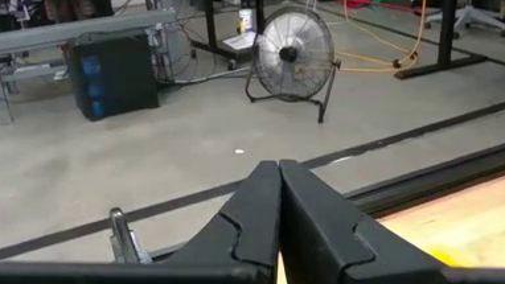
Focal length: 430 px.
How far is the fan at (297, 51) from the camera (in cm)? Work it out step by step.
Real span ≈ 51.3 cm
Endpoints: (283, 99), (310, 9)
Apparent span = √((310 - 283)² + (99 - 9)²) = 94 px
Distance from the camera = focal length · real span / apparent span = 430 · 51.3 / 94 = 234.7 cm
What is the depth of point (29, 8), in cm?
272.6
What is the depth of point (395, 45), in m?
3.328
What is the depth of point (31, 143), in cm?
234.3
